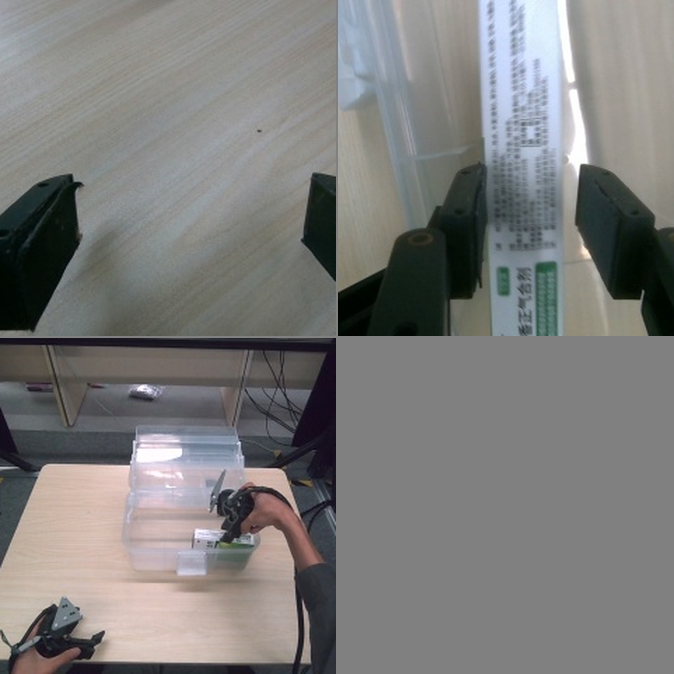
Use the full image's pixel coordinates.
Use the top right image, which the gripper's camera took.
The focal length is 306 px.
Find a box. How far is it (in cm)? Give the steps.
Pixel: (522, 140)
Edges: (486, 169), (562, 166)
Span in the image = sqrt((562 - 486)^2 + (169 - 166)^2) = 76 px
Actual span: about 2.1 cm
Depth = focal length * actual span / span in the image = 306 * 2.1 / 76 = 8.5 cm
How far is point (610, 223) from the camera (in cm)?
7.9
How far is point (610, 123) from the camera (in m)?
0.201
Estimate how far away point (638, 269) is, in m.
0.074
